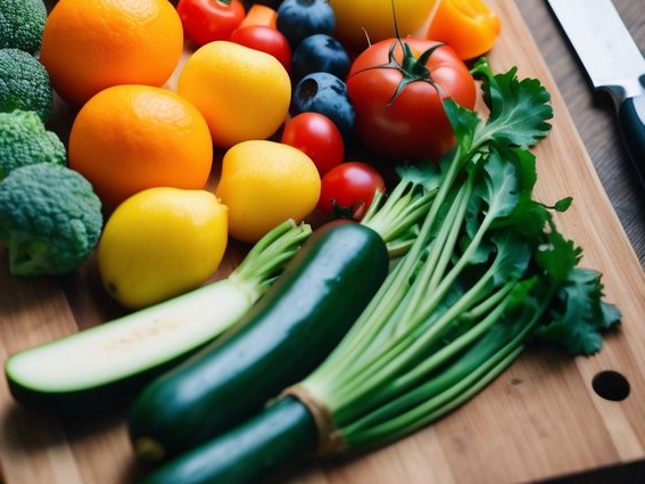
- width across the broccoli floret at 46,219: 0.053 m.
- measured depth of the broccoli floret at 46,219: 0.834 m.
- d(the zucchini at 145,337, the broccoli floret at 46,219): 0.069 m.
